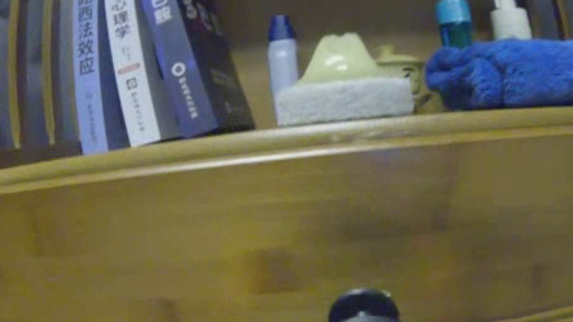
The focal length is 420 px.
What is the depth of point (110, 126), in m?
0.360
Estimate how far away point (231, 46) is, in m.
0.487
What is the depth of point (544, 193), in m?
0.158
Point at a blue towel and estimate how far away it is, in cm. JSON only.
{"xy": [496, 74], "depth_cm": 22.6}
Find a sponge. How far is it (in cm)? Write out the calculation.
Location: (377, 96)
Edge pixels: (275, 106), (411, 93)
Span in the image = √((411 − 275)² + (106 − 93)²) = 137 px
Real span ≈ 7.2 cm
Distance = focal length × real span ÷ span in the image = 420 × 7.2 ÷ 137 = 22.1 cm
